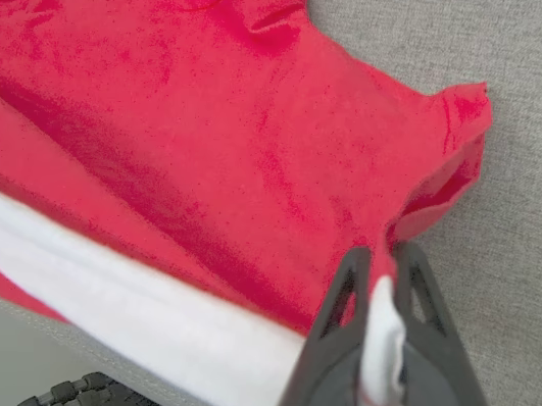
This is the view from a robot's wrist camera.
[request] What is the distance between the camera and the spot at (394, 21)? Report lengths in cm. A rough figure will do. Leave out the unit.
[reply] 21
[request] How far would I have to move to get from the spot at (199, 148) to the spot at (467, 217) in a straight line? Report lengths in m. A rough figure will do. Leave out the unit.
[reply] 0.12
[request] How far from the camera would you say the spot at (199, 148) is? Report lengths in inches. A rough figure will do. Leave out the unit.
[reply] 9
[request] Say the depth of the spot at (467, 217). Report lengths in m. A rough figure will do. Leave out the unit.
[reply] 0.18
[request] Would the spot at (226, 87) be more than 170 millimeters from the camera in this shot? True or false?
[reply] true
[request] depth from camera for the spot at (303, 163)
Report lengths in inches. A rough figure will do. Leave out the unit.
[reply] 8
